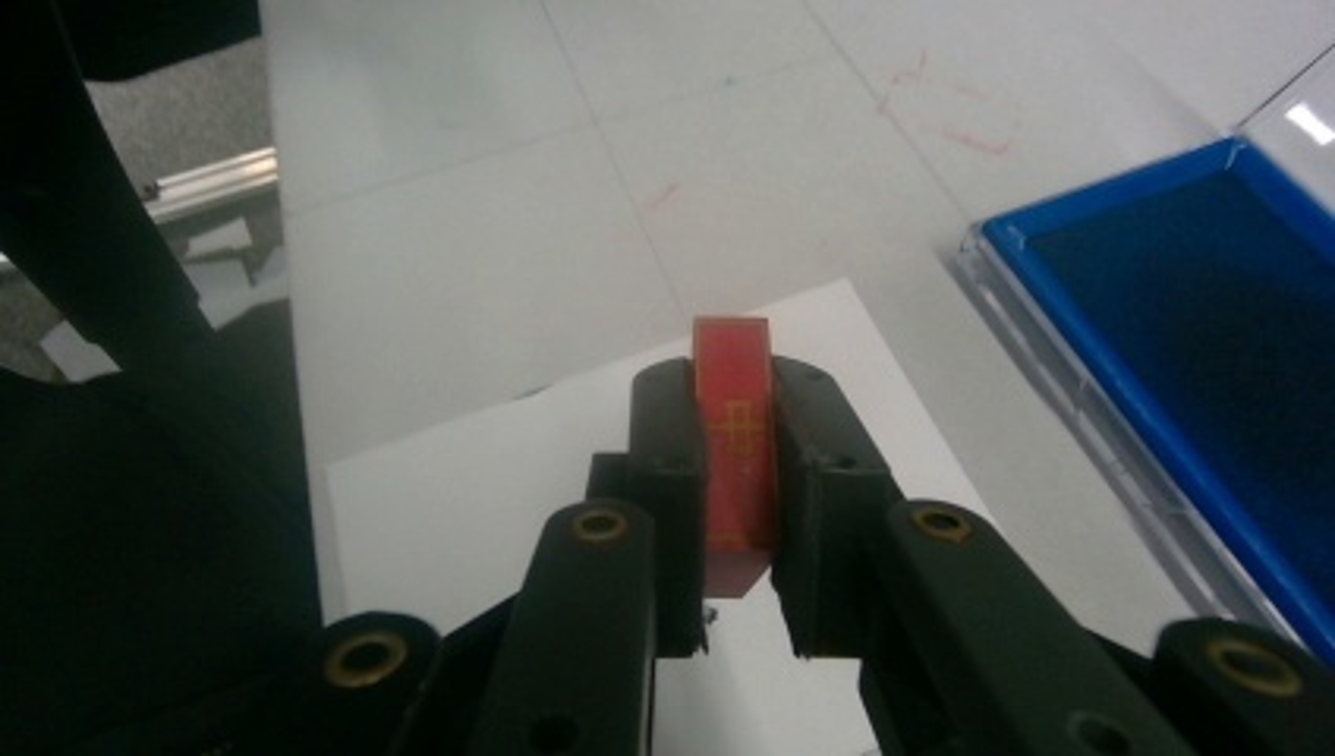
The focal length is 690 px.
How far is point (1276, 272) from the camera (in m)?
0.17
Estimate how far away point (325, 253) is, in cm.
21.1
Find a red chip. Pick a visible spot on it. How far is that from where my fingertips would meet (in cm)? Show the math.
Where the fingertips would meet: at (719, 429), depth: about 11.2 cm
Red chip: at (735, 370), depth: about 9.9 cm
Forward = object depth - fingertip depth = 9.9 - 11.2 = -1.3 cm
Right of the fingertips: about 0.1 cm
Down from the fingertips: about -1.0 cm
Total distance = sqrt(forward^2 + right^2 + down^2) = sqrt((-1.3)^2 + 0.1^2 + (-1.0)^2) = 1.6 cm
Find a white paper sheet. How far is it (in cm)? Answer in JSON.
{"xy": [448, 496], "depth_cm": 17.1}
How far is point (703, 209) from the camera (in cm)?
21.1
